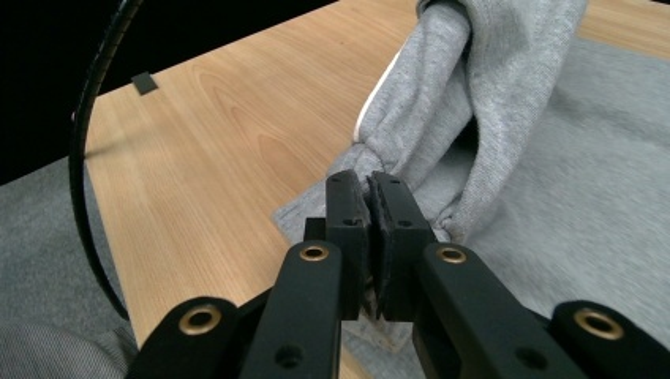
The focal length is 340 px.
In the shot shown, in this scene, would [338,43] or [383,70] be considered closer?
[383,70]

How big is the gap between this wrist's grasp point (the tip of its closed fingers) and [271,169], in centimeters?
17.4

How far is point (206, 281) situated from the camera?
21.4cm

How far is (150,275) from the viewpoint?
22.1cm

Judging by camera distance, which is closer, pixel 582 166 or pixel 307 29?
pixel 582 166

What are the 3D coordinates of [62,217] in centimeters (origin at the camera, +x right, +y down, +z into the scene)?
(-91.2, 9.4, 114.3)

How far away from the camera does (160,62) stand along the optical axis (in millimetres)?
1030

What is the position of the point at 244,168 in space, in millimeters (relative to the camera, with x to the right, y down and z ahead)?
(-73, -17, 279)

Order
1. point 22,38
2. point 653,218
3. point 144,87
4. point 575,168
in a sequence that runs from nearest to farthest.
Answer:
point 653,218 → point 575,168 → point 144,87 → point 22,38

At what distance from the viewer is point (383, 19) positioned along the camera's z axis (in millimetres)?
434

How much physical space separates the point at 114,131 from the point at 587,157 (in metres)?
0.41

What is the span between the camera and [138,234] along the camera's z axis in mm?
245

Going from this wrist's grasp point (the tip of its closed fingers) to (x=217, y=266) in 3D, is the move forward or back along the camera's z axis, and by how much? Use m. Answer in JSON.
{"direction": "forward", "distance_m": 0.108}

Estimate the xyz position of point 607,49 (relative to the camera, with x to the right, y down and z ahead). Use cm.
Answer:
(26.4, -13.5, 32.9)

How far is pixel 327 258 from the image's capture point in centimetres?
7.0

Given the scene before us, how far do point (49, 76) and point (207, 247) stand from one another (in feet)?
3.57

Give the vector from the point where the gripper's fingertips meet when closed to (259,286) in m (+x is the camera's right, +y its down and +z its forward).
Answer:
(-0.054, 0.053, 0.096)

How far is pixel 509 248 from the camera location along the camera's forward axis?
205mm

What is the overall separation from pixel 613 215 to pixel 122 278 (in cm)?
31.5

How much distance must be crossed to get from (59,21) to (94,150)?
876mm

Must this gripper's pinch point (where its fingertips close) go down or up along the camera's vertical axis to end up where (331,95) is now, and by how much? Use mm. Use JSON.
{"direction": "up", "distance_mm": 98}

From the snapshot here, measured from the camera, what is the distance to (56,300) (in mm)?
942

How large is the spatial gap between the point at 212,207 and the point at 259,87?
0.520ft

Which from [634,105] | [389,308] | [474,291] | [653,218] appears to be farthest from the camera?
[634,105]

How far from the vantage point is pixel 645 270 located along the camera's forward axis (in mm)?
188

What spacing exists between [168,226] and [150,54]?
96.4cm

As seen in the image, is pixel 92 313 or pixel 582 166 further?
pixel 92 313
